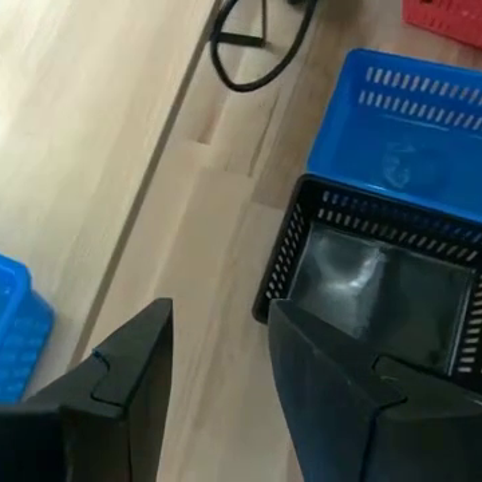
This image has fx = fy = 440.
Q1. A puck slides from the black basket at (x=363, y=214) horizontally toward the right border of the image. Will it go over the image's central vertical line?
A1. no

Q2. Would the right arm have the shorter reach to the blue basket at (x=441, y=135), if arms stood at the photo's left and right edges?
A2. yes

